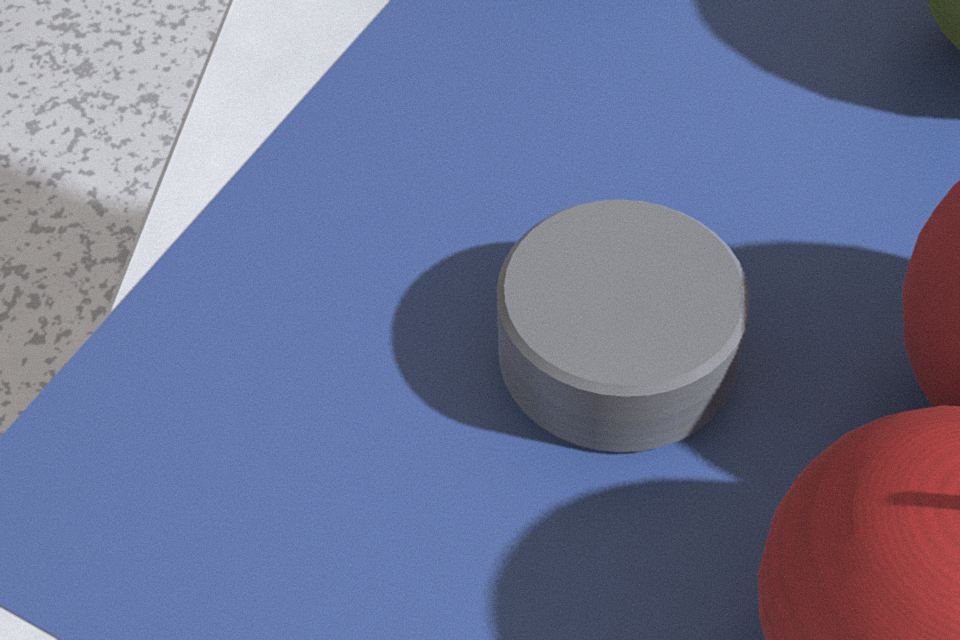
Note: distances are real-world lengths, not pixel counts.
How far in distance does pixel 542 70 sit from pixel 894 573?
0.179m

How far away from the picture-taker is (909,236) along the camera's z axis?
30.2 cm

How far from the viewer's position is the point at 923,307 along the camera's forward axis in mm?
241

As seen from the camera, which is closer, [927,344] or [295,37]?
[927,344]

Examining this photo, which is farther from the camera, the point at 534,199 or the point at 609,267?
the point at 534,199

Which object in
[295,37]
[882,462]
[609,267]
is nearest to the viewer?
[882,462]

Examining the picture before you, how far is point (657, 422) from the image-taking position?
0.261 meters

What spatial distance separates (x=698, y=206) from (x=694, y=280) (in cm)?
4.6

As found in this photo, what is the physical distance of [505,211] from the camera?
12.21 inches

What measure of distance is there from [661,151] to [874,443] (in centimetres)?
12.5

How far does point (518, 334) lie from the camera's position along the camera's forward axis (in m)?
0.261

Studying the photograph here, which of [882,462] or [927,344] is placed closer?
[882,462]

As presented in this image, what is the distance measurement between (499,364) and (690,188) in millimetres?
67

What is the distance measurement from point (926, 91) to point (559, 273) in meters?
0.119

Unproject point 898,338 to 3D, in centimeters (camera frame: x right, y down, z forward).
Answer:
(8.7, 0.4, 28.5)

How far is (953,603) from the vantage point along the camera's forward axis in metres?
0.191

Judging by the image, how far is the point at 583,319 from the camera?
26.2 cm

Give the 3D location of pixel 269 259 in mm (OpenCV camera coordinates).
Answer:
(-47, -13, 303)

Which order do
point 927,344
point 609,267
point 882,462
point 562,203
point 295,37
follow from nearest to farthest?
point 882,462 → point 927,344 → point 609,267 → point 562,203 → point 295,37

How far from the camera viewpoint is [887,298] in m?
0.292

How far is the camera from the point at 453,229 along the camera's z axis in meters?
0.307

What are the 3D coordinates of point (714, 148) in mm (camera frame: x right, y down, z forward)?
(55, -40, 320)

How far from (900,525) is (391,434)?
0.361 ft
